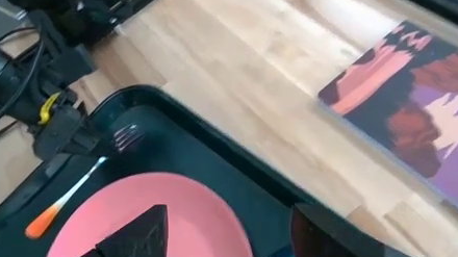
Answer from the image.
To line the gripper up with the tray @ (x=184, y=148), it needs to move 3 centimeters to the left.
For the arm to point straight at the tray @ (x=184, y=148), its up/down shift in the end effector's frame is 8 centimeters down.
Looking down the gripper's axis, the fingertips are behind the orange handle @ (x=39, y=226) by 29 centimeters.
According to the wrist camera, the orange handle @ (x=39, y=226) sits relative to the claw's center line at 18 centimeters down.
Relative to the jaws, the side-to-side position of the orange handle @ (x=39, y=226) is 22 centimeters to the left.
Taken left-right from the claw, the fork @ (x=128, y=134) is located 11 centimeters to the left.
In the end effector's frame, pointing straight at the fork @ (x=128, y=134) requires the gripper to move down.
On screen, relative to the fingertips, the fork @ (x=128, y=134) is higher.
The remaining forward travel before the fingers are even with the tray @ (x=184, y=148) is 32 centimeters.
